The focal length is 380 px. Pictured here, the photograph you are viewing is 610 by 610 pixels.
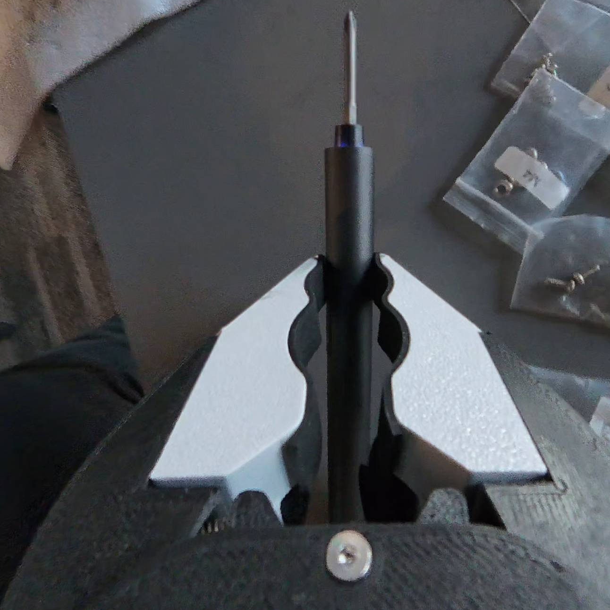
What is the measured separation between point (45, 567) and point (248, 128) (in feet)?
0.57

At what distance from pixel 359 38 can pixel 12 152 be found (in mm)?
223

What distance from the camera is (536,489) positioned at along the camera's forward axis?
5.8cm

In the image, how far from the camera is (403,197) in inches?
6.23

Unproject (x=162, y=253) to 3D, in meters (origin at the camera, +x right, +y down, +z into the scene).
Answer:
(-0.068, -0.027, 0.201)

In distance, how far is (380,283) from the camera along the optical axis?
0.12 meters

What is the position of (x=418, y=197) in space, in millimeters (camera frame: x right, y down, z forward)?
(50, -47, 156)

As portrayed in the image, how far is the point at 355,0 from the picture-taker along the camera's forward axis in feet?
0.54

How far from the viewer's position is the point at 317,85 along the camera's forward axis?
0.17 metres

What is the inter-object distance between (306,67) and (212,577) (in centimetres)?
18.8

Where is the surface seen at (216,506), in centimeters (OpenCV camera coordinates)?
(-1.3, 3.2, 6.5)

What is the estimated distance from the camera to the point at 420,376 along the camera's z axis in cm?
8.1

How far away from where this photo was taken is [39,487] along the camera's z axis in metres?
0.24

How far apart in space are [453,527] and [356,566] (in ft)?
0.05

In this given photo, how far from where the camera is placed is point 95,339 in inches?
14.94

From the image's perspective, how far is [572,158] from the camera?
13.2cm
